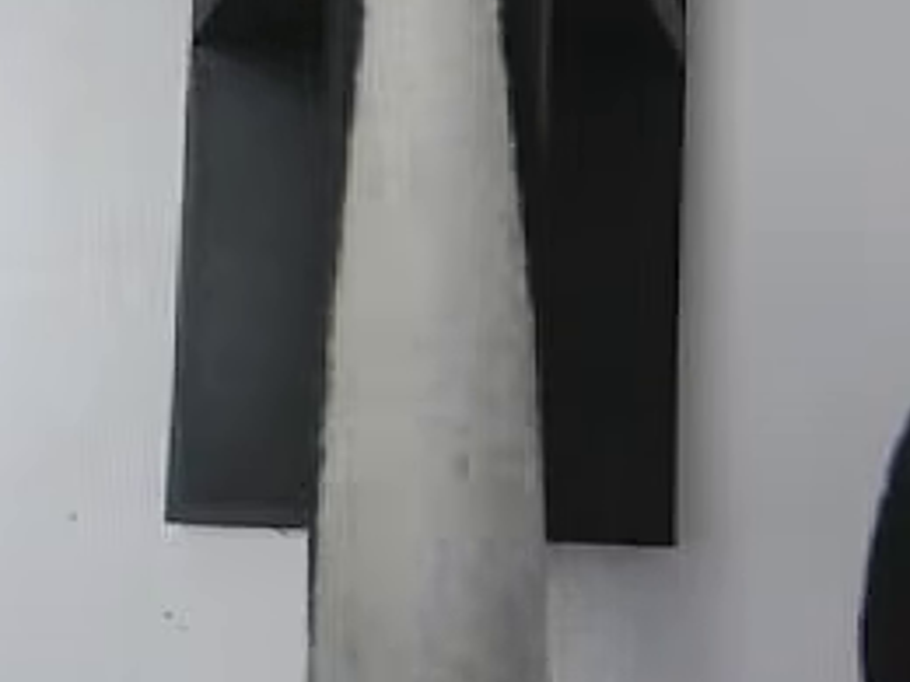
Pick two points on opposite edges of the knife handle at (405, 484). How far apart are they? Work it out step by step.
Actual span: about 1.7 cm
Endpoints: (320, 484), (540, 484)
Span in pixels = 540 - 320 = 220 px
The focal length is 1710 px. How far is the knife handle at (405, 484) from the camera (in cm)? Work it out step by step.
Depth = focal length * actual span / span in pixels = 1710 * 1.7 / 220 = 13.2 cm
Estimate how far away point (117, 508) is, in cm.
26.6
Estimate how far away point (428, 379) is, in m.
0.131
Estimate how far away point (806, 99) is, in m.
0.273
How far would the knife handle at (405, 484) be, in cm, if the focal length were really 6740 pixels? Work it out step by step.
Depth = focal length * actual span / span in pixels = 6740 * 1.7 / 220 = 52.1 cm
